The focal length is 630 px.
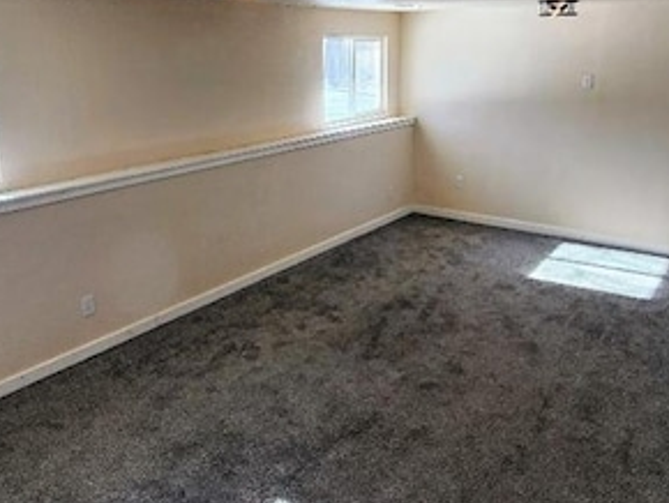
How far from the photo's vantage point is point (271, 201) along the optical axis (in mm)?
4870

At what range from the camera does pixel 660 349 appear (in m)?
3.79

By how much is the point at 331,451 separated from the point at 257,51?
9.59 ft

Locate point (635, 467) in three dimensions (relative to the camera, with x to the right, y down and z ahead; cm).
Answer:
(129, 89, 284)

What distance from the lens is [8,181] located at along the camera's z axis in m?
3.40

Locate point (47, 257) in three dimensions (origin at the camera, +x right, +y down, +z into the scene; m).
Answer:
(-1.53, 0.00, 3.50)

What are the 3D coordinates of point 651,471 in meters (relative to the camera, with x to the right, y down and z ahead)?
(1.34, 0.90, 2.81)

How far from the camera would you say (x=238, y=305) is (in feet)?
14.7

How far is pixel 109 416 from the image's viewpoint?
327 centimetres

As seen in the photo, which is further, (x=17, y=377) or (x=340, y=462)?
(x=17, y=377)

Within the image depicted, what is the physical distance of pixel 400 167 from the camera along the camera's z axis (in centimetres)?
626

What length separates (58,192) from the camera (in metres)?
3.43

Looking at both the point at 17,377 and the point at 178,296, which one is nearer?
the point at 17,377

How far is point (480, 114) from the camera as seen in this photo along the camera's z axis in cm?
586

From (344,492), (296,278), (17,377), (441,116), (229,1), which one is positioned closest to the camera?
(344,492)

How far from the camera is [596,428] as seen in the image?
10.2 feet

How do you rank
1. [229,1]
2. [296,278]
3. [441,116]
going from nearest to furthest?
1. [229,1]
2. [296,278]
3. [441,116]

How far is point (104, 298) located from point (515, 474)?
7.98 feet

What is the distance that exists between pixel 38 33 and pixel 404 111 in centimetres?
380

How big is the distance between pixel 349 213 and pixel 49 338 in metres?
2.85

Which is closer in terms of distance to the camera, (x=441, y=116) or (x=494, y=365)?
(x=494, y=365)

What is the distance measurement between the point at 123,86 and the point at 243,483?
236cm

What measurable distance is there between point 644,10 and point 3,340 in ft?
16.3
